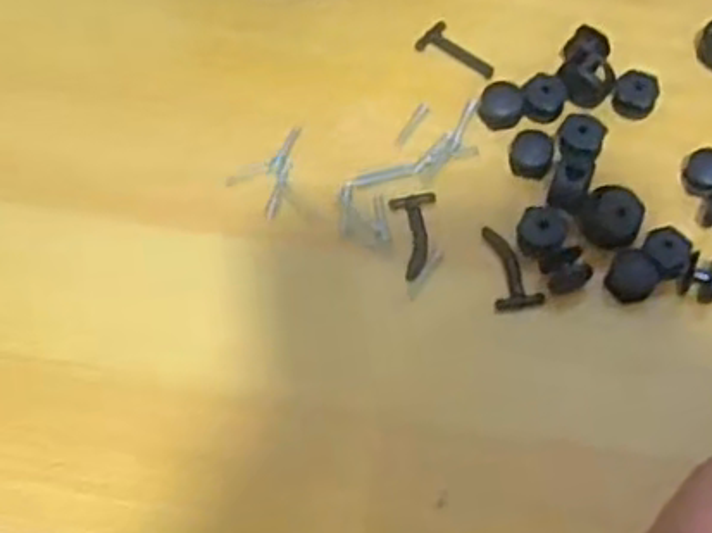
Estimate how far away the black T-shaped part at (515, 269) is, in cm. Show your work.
Edges: (489, 226), (504, 313)
True size ≈ 2.5 cm
Size in pixels = √((504 − 489)² + (313 − 226)²) = 88 px
Focal length ≈ 1010 px
Depth = focal length × true size / size in pixels = 1010 × 2.5 / 88 = 28.7 cm
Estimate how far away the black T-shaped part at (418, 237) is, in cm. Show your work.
Edges: (400, 196), (418, 279)
True size ≈ 2.5 cm
Size in pixels = √((418 − 400)² + (279 − 196)²) = 85 px
Depth = focal length × true size / size in pixels = 1010 × 2.5 / 85 = 29.7 cm
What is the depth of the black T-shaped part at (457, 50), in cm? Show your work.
Edges: (415, 40), (495, 72)
True size ≈ 2.8 cm
Size in pixels = √((495 − 415)² + (72 − 40)²) = 86 px
Depth = focal length × true size / size in pixels = 1010 × 2.8 / 86 = 32.9 cm
